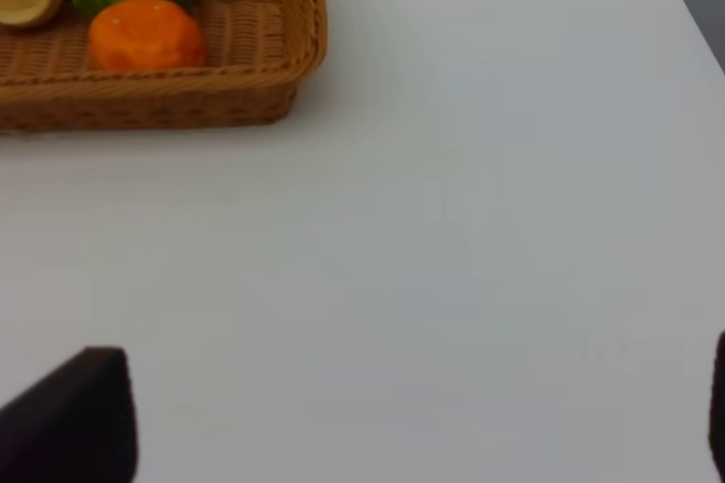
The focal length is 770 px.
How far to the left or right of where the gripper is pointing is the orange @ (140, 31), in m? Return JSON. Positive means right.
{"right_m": -0.169}
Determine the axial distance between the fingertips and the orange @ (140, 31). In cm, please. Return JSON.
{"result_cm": 40.4}
